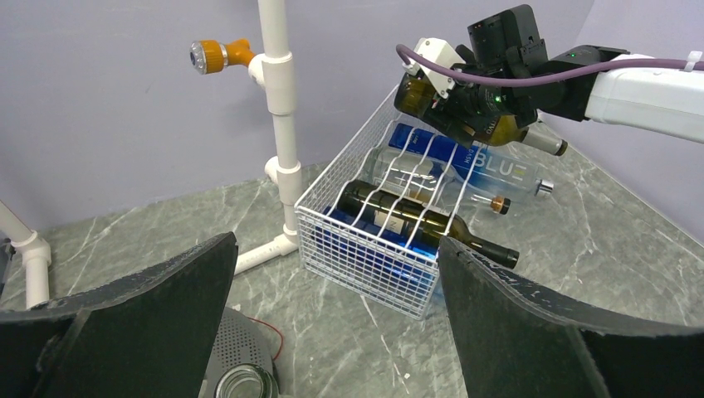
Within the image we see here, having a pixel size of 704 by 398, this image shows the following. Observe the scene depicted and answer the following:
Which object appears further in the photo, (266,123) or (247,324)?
(266,123)

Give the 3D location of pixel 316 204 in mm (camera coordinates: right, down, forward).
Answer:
(-49, 4, 517)

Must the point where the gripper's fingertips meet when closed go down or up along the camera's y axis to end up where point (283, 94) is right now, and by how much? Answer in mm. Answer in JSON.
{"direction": "up", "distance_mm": 137}

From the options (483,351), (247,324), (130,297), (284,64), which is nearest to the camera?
(130,297)

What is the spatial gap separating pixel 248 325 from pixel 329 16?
478mm

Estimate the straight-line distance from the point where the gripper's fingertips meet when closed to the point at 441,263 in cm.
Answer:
4.4

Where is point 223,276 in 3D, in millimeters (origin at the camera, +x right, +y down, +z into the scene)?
(-48, 28, 134)

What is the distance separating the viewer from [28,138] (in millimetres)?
527

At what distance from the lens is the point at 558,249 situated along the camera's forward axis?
0.61 metres

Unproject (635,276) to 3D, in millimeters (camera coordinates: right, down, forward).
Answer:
(466, 123, 581)

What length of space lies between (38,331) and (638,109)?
43.2cm

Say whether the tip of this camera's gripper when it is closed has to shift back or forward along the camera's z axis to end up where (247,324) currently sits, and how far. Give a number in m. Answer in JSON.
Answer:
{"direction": "forward", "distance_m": 0.290}

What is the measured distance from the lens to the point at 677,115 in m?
0.31

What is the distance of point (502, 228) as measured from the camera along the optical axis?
644 mm

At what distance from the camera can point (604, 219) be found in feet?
2.18

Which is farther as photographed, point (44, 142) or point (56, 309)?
point (44, 142)

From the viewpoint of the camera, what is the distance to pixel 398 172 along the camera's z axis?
58.5cm

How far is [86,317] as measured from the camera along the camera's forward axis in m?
0.06

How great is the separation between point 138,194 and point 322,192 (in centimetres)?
37.0

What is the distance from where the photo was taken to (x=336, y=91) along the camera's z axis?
666mm

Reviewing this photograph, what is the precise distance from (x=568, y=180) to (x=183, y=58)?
752 mm

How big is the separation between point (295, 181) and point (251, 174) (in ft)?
0.84

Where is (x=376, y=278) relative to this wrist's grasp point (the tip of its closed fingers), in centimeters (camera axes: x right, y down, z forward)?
(4.2, 9.0, 35.1)

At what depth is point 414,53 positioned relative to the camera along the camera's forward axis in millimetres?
484

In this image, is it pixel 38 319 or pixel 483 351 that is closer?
pixel 38 319

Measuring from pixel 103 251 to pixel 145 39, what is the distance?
34.7cm

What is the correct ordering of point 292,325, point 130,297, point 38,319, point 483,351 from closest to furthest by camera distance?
point 38,319
point 130,297
point 483,351
point 292,325
